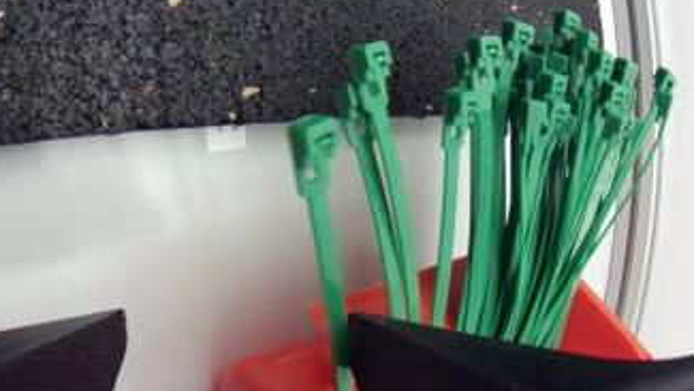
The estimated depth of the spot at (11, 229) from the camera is 11.7 cm.
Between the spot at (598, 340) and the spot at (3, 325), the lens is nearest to the spot at (3, 325).
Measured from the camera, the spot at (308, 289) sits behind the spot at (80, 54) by 7.6 cm.
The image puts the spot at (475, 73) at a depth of 11.8 cm.
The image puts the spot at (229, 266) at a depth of 16.8 cm.
